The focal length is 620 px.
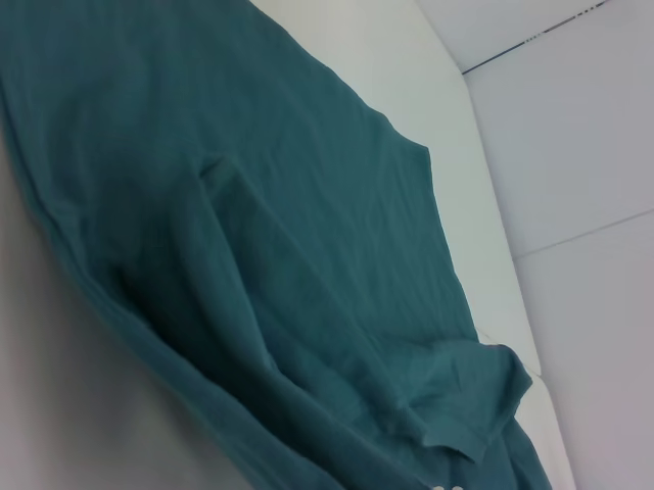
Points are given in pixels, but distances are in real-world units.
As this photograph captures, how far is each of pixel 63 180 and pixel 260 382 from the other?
11.6 cm

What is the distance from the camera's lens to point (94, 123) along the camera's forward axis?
0.897 feet

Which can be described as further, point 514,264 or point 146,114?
point 514,264

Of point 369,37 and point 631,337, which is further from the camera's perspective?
point 631,337

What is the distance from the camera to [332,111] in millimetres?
516

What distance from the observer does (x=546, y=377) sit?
0.868 m

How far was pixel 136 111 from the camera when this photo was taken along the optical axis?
11.81 inches

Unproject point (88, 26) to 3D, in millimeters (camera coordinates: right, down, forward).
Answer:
(-109, -105, 295)

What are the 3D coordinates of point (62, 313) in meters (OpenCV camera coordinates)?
(-0.093, 0.024, 0.228)

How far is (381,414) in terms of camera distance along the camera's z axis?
380mm

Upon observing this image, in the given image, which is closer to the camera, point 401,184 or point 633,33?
point 401,184

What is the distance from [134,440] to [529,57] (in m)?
0.996

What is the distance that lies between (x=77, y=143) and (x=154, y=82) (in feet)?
0.251

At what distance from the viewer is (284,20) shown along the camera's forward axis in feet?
1.653

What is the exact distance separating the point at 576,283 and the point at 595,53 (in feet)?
1.217

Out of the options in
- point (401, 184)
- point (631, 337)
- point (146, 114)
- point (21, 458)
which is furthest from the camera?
point (631, 337)

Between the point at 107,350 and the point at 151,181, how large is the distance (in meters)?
0.085

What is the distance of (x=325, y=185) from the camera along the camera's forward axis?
45.7 centimetres

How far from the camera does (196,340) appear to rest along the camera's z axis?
0.268m

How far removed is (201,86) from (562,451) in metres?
0.682

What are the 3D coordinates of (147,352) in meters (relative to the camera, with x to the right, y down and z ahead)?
(-0.068, 0.041, 0.245)

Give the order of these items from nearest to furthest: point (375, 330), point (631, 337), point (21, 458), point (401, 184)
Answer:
1. point (21, 458)
2. point (375, 330)
3. point (401, 184)
4. point (631, 337)

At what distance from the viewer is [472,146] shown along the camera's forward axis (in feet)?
3.207
